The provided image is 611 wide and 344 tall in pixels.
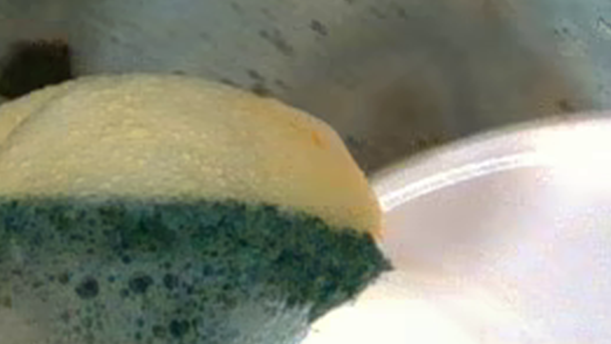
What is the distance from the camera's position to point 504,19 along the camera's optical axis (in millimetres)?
170

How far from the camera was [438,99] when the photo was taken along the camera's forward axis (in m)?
0.169

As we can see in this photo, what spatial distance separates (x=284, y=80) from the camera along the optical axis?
0.155 m

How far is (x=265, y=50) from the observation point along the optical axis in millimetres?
152

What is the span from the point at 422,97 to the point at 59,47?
7.6cm

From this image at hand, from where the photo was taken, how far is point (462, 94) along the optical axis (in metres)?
0.171

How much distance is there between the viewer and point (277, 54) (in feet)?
0.503

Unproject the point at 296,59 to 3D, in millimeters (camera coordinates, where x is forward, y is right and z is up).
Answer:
(155, -2, 23)

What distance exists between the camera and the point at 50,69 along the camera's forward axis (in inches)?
5.40

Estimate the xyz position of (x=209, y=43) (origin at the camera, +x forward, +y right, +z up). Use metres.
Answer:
(0.148, -0.019, 0.025)

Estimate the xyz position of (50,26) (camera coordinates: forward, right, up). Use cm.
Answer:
(13.6, -4.8, 2.7)

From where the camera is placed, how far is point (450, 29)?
6.54 inches

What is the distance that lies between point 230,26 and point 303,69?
0.018 metres

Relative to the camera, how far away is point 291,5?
0.152 metres
